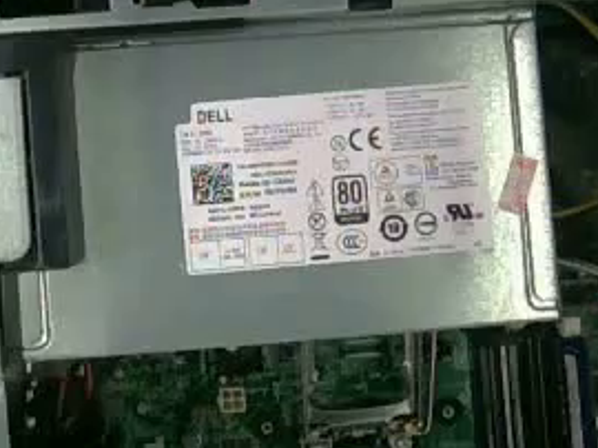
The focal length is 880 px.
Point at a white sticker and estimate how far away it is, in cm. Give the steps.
Position in the image: (370, 174)
Endpoints: (179, 190), (482, 166)
Size in the image = √((482 − 179)² + (190 − 166)²) = 304 px
True size ≈ 7.6 cm
Depth = focal length × true size ÷ size in the image = 880 × 7.6 ÷ 304 = 22.0 cm
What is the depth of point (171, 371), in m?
0.36
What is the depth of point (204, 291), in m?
0.22
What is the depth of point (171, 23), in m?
0.21
